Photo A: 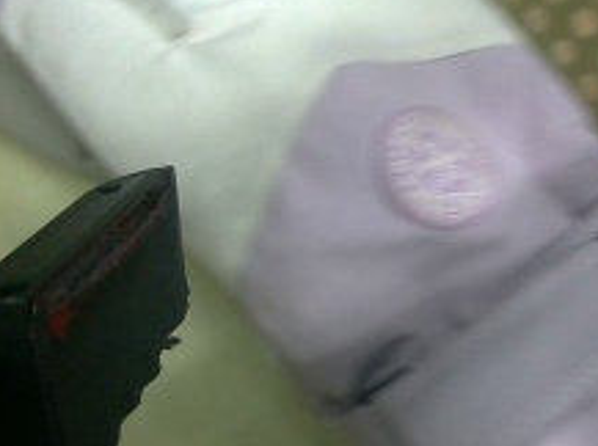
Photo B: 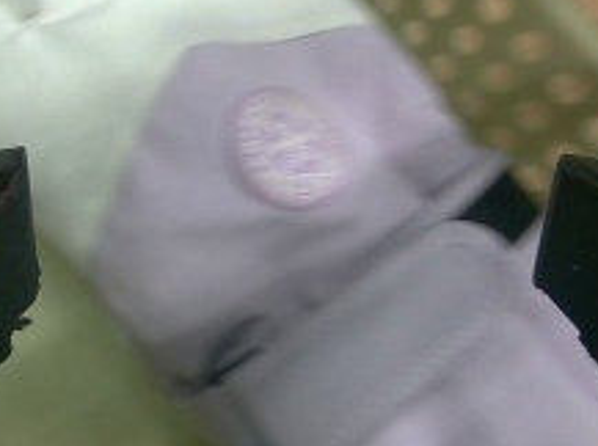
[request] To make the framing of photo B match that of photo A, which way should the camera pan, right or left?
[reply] left
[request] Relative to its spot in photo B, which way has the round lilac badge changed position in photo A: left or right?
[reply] right
